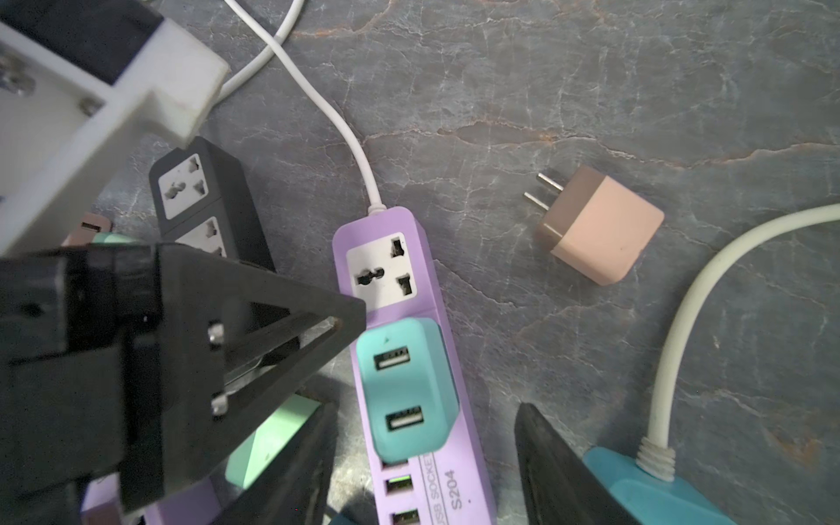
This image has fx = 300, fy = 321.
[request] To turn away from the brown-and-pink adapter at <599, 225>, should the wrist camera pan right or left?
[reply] left
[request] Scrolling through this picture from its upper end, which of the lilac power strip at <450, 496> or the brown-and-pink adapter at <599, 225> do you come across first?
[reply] the brown-and-pink adapter
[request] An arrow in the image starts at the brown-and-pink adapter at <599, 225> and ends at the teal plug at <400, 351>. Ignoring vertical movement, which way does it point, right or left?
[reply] left
